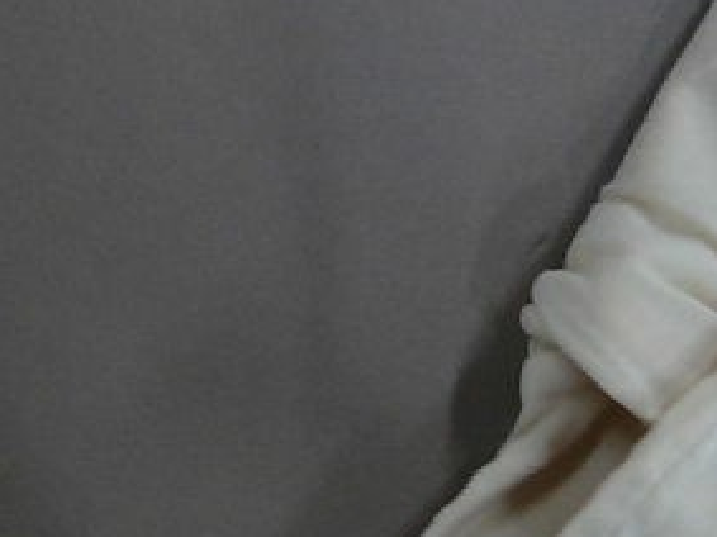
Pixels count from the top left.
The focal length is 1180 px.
The distance from the camera to the surface at 530,398 is 180 mm.
Measured point to point, the surface at 492,325 and the surface at 310,507 are 39 mm apart.
The surface at 153,44 is at a depth of 170 mm.
The surface at 621,72 appears at a camera distance of 192 mm.
